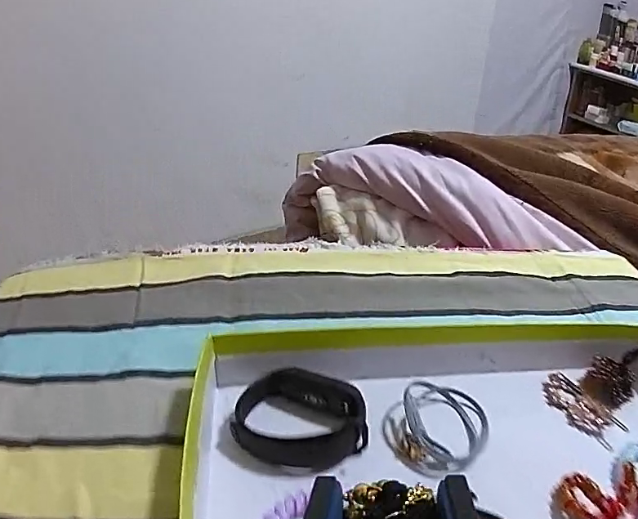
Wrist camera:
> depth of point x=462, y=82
Close to 1.71 m.
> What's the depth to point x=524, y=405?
About 0.26 m from the camera.
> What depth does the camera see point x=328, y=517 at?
0.09 m.
